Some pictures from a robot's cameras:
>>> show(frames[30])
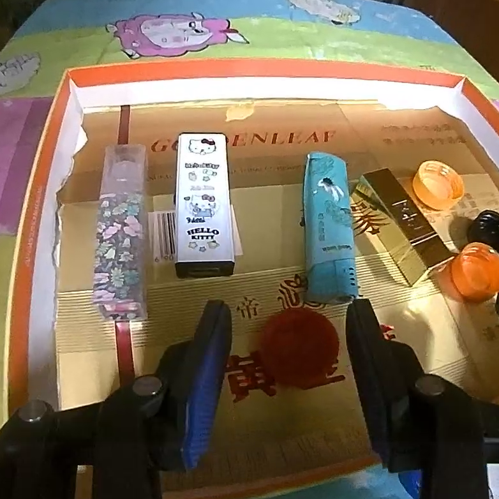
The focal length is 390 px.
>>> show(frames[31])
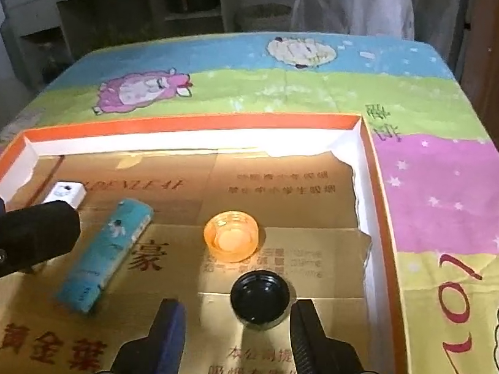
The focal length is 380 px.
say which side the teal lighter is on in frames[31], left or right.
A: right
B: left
B: left
